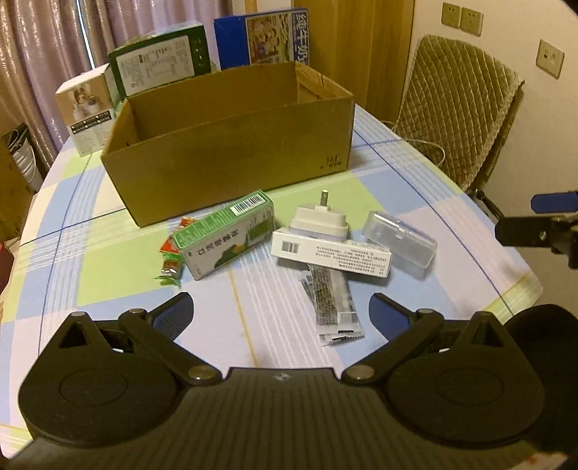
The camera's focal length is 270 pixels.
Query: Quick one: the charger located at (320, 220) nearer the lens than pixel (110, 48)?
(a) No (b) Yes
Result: (b) Yes
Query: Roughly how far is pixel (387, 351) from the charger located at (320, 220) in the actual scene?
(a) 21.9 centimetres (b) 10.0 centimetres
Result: (a) 21.9 centimetres
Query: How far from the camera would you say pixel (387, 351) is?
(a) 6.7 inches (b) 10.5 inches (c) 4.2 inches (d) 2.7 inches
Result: (d) 2.7 inches
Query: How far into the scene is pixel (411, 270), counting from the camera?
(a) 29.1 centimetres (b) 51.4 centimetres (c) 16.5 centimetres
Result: (a) 29.1 centimetres
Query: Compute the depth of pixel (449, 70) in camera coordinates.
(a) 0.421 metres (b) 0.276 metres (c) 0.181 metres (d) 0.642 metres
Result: (d) 0.642 metres
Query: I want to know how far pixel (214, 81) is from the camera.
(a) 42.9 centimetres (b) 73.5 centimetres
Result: (a) 42.9 centimetres
